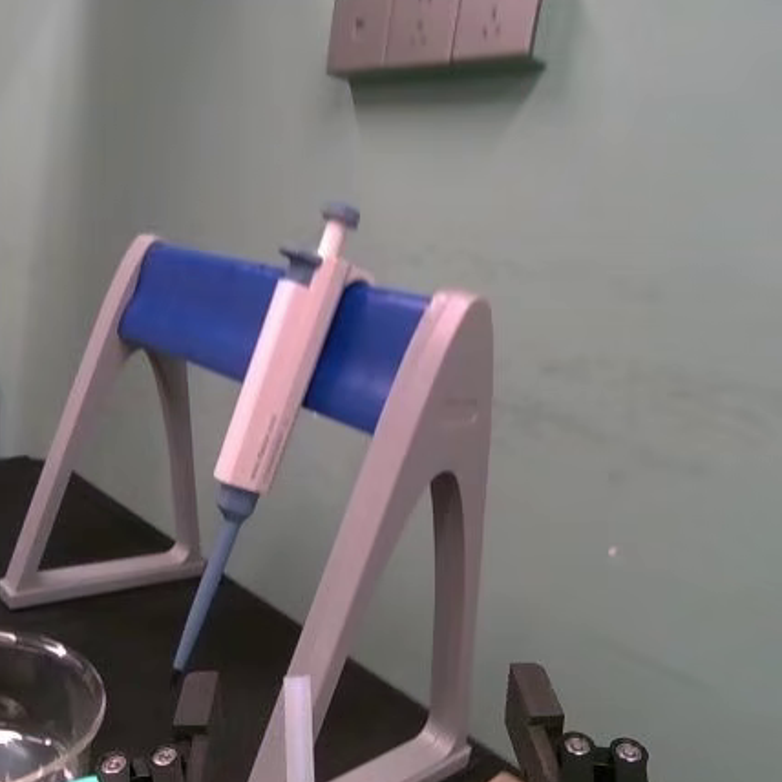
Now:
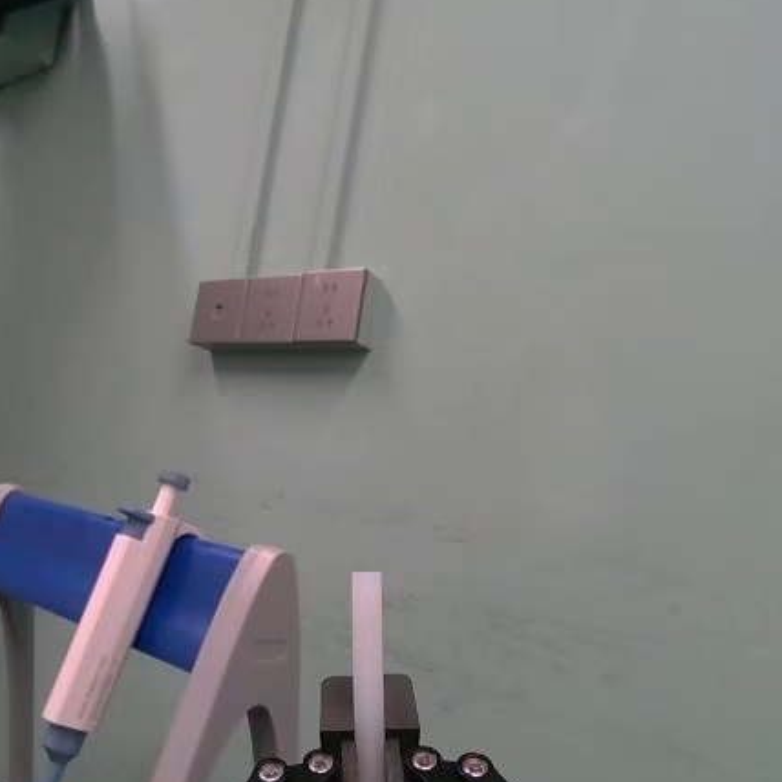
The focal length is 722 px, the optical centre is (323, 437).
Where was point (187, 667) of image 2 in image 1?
[367, 428]
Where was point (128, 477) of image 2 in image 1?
[264, 234]
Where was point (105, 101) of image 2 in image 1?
out of view
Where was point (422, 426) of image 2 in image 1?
[609, 159]
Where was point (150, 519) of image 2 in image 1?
[317, 262]
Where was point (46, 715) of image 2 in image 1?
[217, 474]
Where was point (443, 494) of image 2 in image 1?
[629, 241]
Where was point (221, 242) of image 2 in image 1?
out of view
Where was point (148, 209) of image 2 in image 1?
out of view
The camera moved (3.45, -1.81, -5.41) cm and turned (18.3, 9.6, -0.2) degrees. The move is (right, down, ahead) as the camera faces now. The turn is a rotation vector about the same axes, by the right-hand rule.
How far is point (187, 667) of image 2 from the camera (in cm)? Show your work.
Match in image 1: (367, 428)
Lens distortion: small
Without the rotation = (367, 428) rotated by (-18.3, -9.6, 0.2) degrees = (243, 667)
Disparity in x = 243 - 187 = 56 px
Pixels from centre = 243 - 323 = -80 px
Depth = (focal length × move right - pixels from centre × move ahead) / disparity = (722 × 3.45 - (-80) × (-5.41)) / 56 = (2490.9 - 432.8) / 56 = 2058.1 / 56 = 36.8 cm
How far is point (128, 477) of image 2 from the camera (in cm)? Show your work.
Match in image 1: (264, 234)
Lens distortion: small
Without the rotation = (264, 234) rotated by (-18.3, -9.6, 0.2) degrees = (143, 468)
Disparity in x = 143 - 128 = 15 px
Pixels from centre = 143 - 323 = -180 px
Depth = (focal length × move right - pixels from centre × move ahead) / disparity = (722 × 3.45 - (-180) × (-5.41)) / 15 = (2490.9 - 973.8) / 15 = 1517.1 / 15 = 101.1 cm
